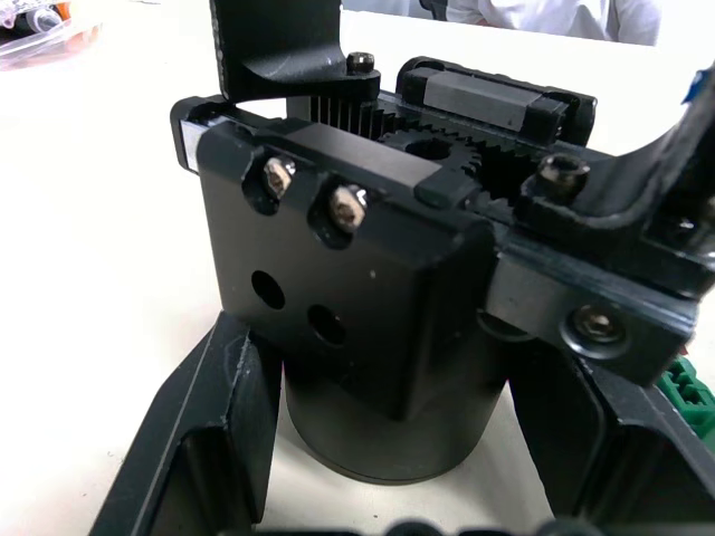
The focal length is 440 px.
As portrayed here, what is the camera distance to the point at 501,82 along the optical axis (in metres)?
0.070

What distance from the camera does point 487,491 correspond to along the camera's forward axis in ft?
0.285

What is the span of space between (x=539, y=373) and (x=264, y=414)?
0.046 m

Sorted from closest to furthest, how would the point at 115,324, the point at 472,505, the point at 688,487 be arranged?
the point at 688,487 < the point at 472,505 < the point at 115,324

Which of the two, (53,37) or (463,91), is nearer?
(463,91)

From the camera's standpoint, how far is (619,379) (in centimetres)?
6.1

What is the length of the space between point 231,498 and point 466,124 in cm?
6.6

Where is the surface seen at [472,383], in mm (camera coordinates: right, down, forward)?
(18, 18, 68)

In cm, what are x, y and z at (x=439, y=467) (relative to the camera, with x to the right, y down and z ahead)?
(1.5, 3.8, 8.2)

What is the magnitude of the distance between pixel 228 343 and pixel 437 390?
0.031 m

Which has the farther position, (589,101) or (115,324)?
(115,324)

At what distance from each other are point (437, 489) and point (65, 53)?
0.379 metres

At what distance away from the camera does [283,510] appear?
0.085 meters

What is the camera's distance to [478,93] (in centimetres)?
6.7

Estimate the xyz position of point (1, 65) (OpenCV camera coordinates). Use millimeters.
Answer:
(-223, -126, 271)

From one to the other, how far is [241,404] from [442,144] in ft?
0.157

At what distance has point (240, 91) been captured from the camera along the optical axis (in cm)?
6.8

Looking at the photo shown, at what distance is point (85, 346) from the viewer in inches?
4.24

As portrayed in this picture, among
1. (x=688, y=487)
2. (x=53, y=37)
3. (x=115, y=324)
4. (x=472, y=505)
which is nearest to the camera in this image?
(x=688, y=487)

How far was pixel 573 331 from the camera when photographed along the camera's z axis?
50 mm

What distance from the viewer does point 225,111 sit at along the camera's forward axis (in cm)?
6.6

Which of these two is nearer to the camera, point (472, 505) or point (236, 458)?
point (236, 458)
